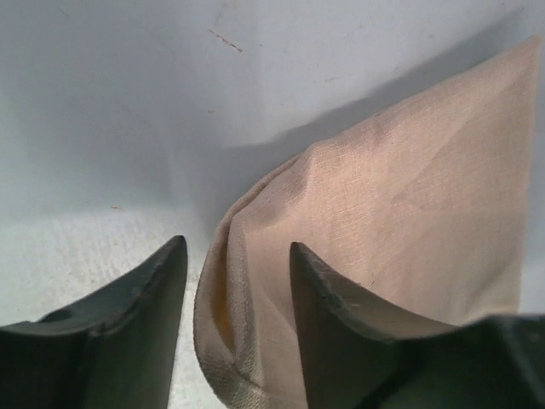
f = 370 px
- For this frame, decide whether the end effector is aligned with the cloth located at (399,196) to within 0.04 m.
- No.
- Along the approach direction, how far is the cloth past the fingertips? Round it.
- Around 0.05 m.
